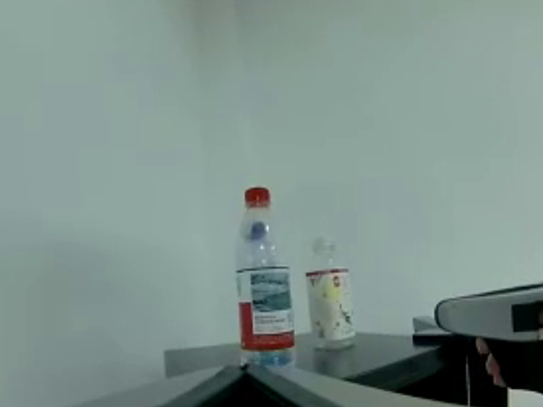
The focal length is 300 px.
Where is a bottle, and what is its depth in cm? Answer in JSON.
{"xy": [267, 340], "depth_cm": 30.5}
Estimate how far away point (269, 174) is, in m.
0.928
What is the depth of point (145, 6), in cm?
74.9
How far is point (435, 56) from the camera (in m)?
0.827
